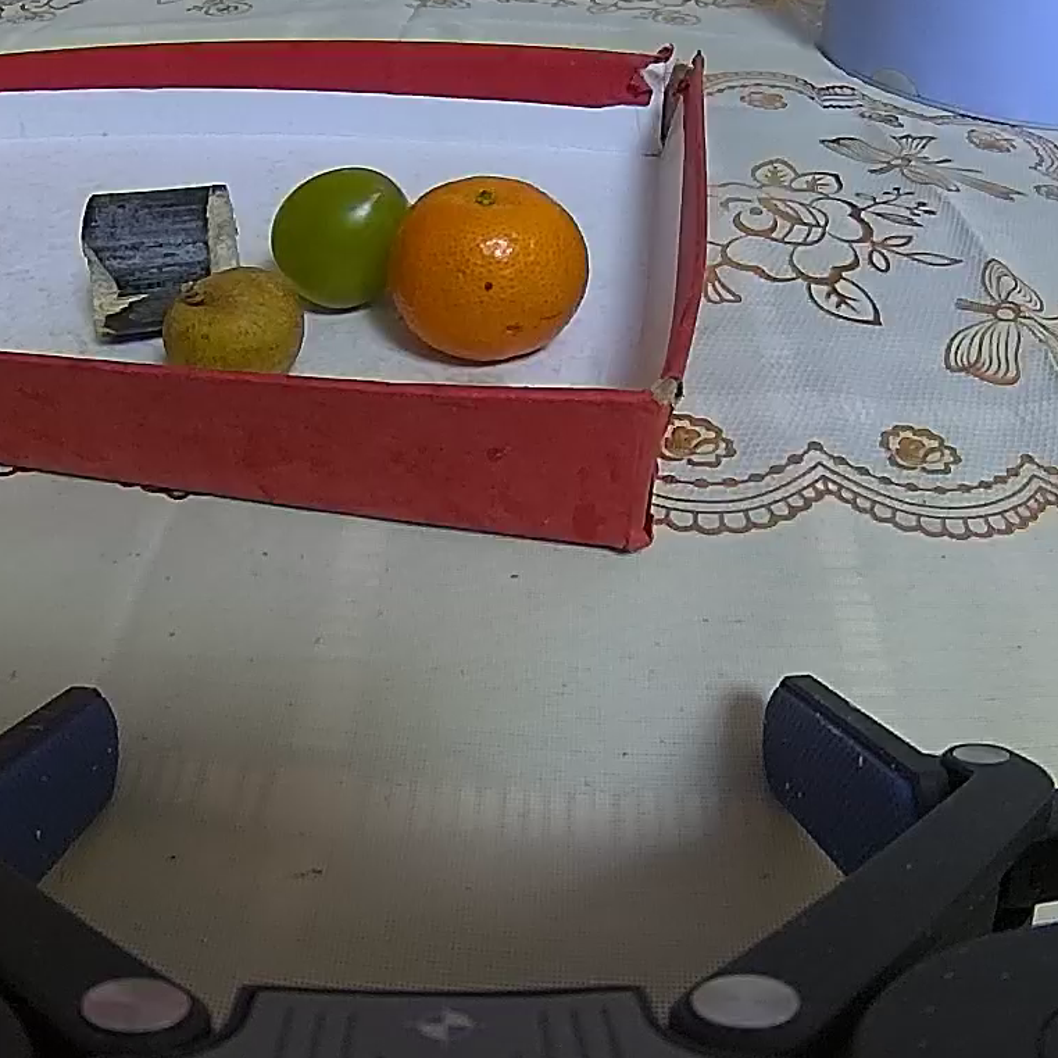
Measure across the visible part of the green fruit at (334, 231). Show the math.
Physical size ≈ 3.4 cm
Edges: (316, 304), (352, 167)
Size in the image = √((352 − 316)² + (304 − 167)²) = 142 px
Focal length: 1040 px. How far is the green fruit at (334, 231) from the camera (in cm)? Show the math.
Distance = focal length × physical size / size in the image = 1040 × 3.4 / 142 = 24.9 cm
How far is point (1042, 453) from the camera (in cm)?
20.8
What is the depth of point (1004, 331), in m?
0.248
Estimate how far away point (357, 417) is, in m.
0.177
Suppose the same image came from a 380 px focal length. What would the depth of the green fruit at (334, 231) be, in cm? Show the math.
Distance = focal length × physical size / size in the image = 380 × 3.4 / 142 = 9.1 cm
